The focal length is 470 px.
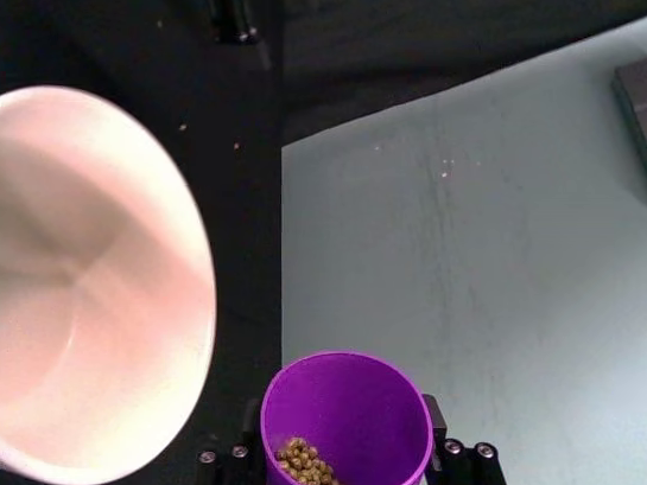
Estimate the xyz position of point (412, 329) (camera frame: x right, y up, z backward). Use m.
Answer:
(0.140, -0.137, -0.740)

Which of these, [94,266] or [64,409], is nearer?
[64,409]

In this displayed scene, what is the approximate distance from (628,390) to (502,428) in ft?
0.549

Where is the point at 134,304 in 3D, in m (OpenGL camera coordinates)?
(-0.091, -0.030, -0.221)

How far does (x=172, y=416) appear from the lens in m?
0.180

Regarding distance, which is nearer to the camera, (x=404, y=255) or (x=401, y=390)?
(x=401, y=390)

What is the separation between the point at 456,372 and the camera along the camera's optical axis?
2.277 ft

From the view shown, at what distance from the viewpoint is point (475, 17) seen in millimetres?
794

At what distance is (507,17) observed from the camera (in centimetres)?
78.7

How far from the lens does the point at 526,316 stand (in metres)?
0.694

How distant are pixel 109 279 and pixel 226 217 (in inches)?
7.90

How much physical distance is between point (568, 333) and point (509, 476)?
0.211 metres

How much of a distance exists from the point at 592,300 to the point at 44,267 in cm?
69.6

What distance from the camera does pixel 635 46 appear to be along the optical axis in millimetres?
802

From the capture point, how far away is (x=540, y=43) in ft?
2.554

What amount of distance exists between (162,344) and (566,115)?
2.636 feet

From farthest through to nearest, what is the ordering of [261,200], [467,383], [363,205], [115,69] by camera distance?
[363,205] > [467,383] > [261,200] > [115,69]

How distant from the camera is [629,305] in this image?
657 mm

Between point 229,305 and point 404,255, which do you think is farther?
point 404,255

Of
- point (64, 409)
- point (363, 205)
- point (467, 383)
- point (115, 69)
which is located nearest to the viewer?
point (64, 409)

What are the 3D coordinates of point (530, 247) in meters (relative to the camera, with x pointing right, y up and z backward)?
(0.319, -0.007, -0.730)

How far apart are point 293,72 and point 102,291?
72.3 cm

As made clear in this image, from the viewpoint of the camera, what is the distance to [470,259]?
753mm
